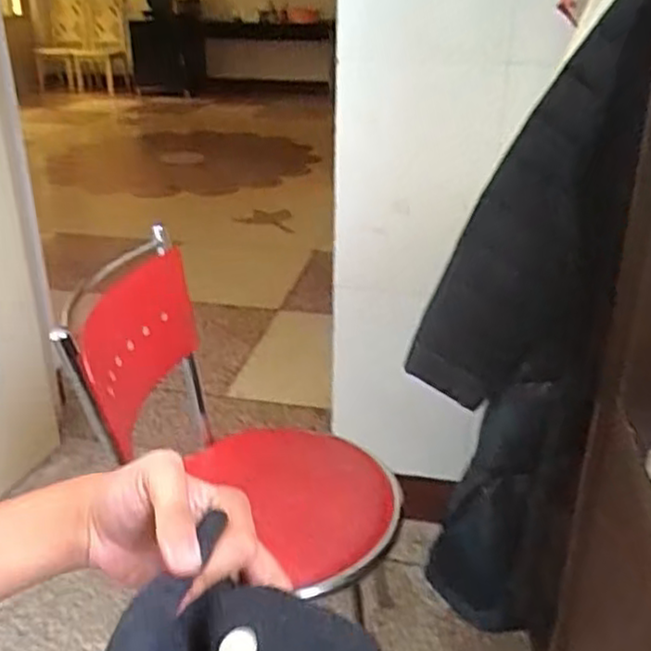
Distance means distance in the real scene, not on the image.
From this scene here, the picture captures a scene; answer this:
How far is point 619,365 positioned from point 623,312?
2.57 inches

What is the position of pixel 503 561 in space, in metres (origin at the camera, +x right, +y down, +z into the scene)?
(0.263, 0.349, 1.080)

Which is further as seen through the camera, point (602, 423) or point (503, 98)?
point (503, 98)

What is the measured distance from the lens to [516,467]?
3.338 feet

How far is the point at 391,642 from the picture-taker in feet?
4.31

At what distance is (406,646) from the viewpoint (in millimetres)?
1312

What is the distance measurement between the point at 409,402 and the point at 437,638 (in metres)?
0.43

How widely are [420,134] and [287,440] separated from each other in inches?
22.13

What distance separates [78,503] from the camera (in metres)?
0.39

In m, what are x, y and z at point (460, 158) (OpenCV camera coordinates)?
(0.232, -0.288, 1.223)

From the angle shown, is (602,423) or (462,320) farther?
(462,320)

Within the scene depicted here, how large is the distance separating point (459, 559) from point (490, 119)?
0.71 meters

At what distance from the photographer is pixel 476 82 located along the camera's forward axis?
114.4cm

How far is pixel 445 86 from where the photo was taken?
44.93 inches

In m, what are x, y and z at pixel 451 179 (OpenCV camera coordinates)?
(0.220, -0.257, 1.251)

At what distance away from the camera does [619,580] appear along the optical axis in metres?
0.89

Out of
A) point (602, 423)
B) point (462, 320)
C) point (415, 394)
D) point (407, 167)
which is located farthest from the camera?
point (415, 394)

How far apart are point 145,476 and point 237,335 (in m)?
1.90

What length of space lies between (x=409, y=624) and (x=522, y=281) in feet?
2.48

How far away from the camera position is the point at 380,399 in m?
1.47

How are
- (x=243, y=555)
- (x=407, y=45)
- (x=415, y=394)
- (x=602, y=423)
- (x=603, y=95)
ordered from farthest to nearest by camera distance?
(x=415, y=394), (x=407, y=45), (x=602, y=423), (x=603, y=95), (x=243, y=555)

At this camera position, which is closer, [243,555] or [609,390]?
[243,555]

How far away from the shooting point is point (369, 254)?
1.35 m
